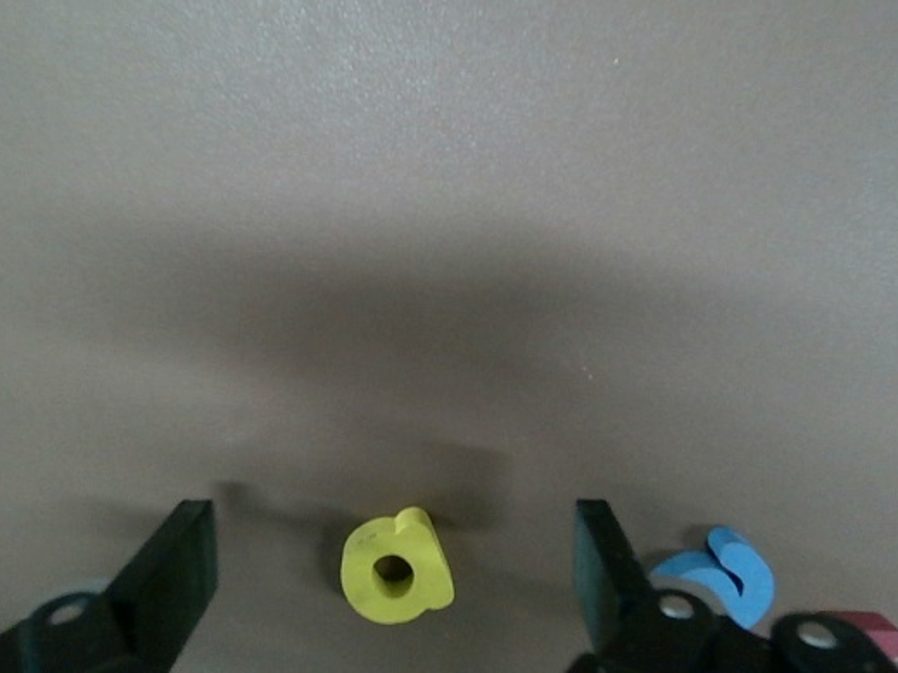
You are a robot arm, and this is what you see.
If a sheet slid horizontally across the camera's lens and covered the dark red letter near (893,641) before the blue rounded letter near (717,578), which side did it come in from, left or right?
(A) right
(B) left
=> (A)
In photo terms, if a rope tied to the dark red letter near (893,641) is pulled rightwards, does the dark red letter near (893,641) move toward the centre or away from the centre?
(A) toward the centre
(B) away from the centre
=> (B)
